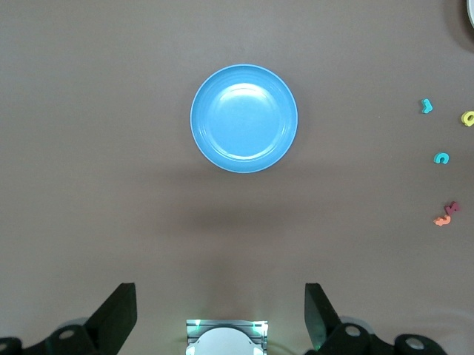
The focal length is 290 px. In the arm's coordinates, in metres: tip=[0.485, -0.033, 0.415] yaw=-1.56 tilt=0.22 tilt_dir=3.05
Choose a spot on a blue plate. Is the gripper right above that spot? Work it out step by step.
Blue plate: pixel (244, 112)
Spot straight below the gripper: (238, 148)
Offset right in the image ≈ 0.014 m
Offset up in the image ≈ 0.066 m
Image right, in the arm's axes = (cos(yaw), sin(yaw)) = (cos(-1.56), sin(-1.56)) = (0.011, -1.000)
Image up, in the arm's axes = (-sin(yaw), cos(yaw)) = (1.000, 0.011)
Move = offset right × image right + offset up × image up = 0.014 × (0.011, -1.000) + 0.066 × (1.000, 0.011) = (0.066, -0.013) m
Target = tip + move = (0.485, -0.033) + (0.066, -0.013) = (0.551, -0.046) m
Distance to move = √(0.066² + (-0.013)²) = 0.067 m
Lined up (within 0.02 m)? 0.067 ≥ 0.02, so no
